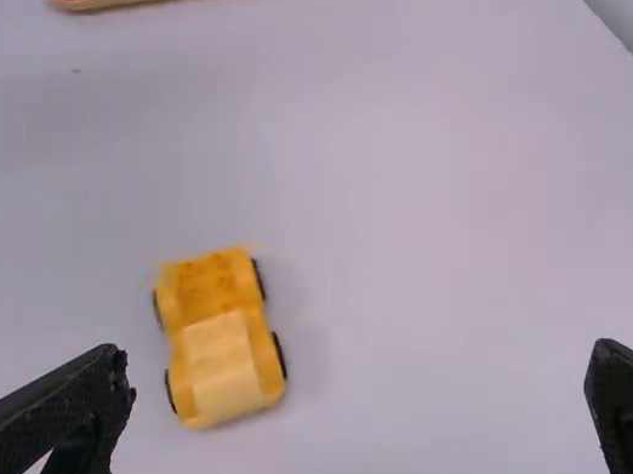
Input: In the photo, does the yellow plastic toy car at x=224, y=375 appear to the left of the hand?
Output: yes
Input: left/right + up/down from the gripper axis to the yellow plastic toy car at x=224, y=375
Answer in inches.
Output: left 3 in, down 4 in
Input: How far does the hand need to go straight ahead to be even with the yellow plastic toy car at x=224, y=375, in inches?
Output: 4 in
